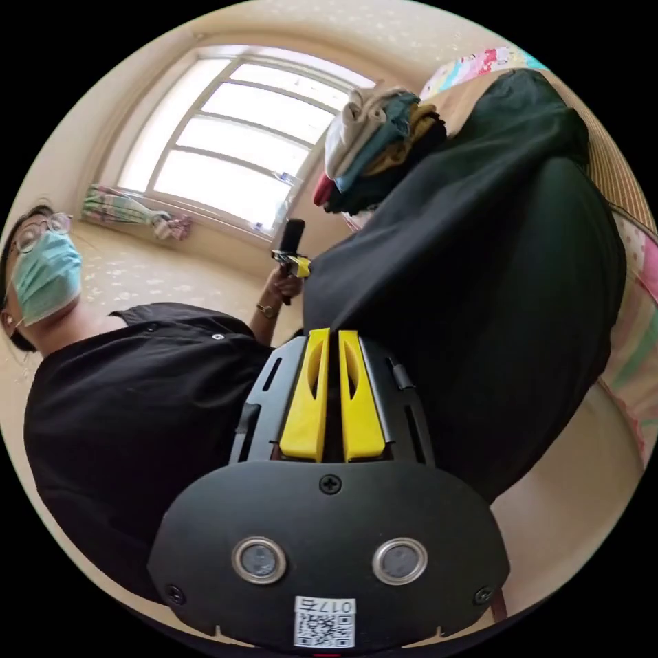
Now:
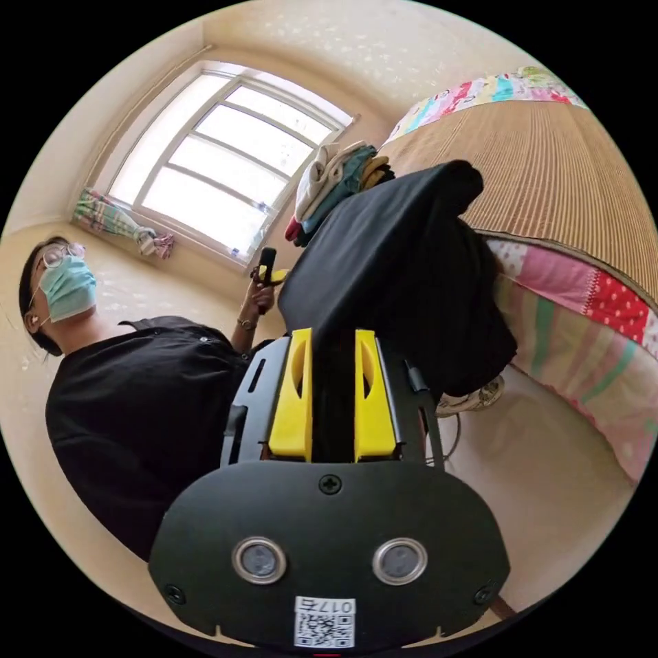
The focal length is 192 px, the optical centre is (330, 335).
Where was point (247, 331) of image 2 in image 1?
[268, 318]
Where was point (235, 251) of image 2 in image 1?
[258, 225]
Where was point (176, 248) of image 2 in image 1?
[194, 228]
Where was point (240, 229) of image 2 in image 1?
[262, 202]
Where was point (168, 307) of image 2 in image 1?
[187, 291]
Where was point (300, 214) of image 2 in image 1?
[332, 169]
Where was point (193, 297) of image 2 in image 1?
[215, 278]
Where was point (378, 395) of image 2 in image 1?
moved
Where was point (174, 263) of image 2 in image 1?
[193, 244]
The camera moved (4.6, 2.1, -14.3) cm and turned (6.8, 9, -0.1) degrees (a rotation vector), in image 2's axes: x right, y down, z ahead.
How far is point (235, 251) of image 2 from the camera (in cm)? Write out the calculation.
Match in image 1: (258, 225)
Lens distortion: too large to triangulate
Estimated depth ≈ 146.8 cm
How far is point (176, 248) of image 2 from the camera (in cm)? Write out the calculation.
Match in image 1: (194, 228)
Lens distortion: too large to triangulate
Estimated depth ≈ 119.9 cm
